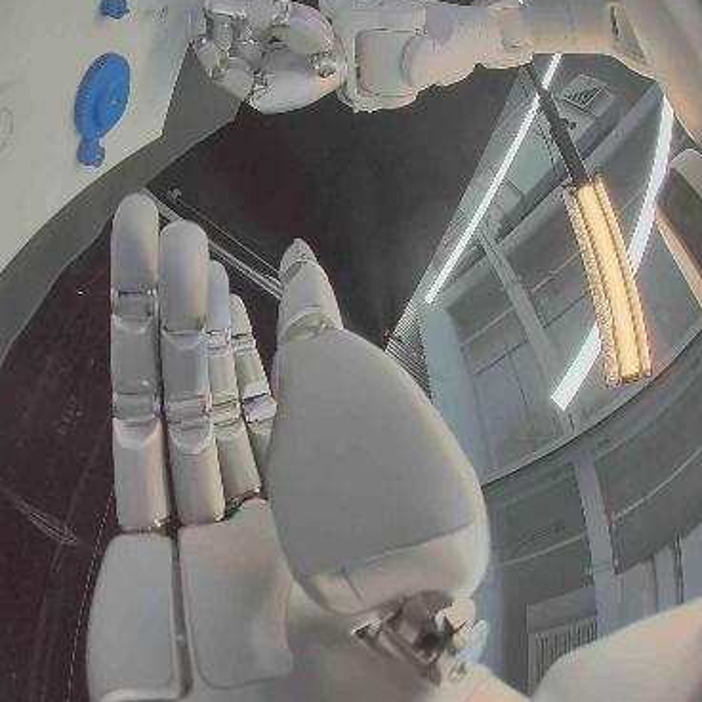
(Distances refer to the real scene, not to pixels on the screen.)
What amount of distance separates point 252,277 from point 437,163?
1.047m

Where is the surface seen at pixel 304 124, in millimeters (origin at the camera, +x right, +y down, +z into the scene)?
(-179, -789, 937)

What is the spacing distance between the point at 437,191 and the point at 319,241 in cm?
68.0

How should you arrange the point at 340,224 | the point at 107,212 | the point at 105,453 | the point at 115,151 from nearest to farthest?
the point at 115,151
the point at 107,212
the point at 105,453
the point at 340,224

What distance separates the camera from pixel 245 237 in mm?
1025

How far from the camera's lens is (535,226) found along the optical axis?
2.429m

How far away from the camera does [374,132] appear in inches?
40.89

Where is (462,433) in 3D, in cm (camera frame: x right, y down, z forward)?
(93.8, 54.9, 202.4)

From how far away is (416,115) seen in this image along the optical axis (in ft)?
3.464

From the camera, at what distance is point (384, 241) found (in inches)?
49.81

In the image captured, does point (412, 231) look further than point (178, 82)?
Yes

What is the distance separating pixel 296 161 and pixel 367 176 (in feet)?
1.103

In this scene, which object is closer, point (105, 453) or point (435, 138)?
point (105, 453)

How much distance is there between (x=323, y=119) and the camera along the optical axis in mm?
951

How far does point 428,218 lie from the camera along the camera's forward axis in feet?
4.234

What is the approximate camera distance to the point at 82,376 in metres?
0.435

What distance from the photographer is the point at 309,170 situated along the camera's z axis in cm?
102.5

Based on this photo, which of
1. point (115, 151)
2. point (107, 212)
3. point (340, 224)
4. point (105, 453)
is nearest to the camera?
point (115, 151)

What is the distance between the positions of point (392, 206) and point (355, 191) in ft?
0.659

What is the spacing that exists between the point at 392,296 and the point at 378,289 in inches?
3.64

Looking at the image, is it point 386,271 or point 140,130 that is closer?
point 140,130

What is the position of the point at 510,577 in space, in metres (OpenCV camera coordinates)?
(1.461, 1.576, 1.741)

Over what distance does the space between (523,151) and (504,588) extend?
149.04 inches
